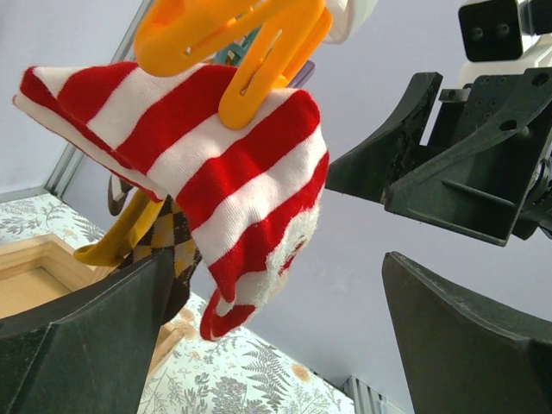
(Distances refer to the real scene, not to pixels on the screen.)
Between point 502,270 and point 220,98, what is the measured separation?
2.464 ft

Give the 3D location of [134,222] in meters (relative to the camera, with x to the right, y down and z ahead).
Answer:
(-0.064, 0.007, 0.169)

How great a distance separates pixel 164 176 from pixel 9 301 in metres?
0.437

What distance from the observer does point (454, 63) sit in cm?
65.3

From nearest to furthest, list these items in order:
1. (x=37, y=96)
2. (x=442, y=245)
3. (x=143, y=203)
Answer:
(x=37, y=96) < (x=143, y=203) < (x=442, y=245)

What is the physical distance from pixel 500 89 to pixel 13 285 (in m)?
0.554

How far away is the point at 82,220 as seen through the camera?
0.695 meters

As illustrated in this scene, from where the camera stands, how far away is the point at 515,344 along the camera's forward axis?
0.064 metres

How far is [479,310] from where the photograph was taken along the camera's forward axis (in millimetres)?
84

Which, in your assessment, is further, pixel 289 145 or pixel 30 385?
pixel 289 145

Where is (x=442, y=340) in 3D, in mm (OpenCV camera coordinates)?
(43, 34, 93)

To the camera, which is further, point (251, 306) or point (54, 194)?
point (54, 194)

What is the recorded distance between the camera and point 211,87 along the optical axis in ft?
0.447

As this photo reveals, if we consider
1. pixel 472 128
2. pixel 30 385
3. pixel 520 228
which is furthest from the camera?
pixel 520 228

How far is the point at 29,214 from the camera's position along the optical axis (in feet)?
2.033

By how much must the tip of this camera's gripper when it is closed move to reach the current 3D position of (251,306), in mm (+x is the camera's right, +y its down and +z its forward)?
(-10, 15, -16)

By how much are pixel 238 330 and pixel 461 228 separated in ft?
1.842

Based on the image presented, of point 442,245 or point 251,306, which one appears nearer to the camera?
point 251,306

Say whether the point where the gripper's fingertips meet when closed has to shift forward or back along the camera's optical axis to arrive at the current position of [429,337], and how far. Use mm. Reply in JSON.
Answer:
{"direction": "back", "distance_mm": 48}

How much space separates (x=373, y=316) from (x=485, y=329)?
0.733 metres

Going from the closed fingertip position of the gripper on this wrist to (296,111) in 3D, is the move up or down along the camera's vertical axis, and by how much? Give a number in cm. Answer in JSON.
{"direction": "up", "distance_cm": 5.7}

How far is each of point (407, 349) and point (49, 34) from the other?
2.060 feet

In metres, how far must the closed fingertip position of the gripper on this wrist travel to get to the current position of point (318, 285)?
0.632

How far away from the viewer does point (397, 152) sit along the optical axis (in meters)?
0.254

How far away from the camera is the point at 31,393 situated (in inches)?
2.60

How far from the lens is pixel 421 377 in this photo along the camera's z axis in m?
0.107

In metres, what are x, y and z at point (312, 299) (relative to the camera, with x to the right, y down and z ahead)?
(0.076, 0.192, 0.766)
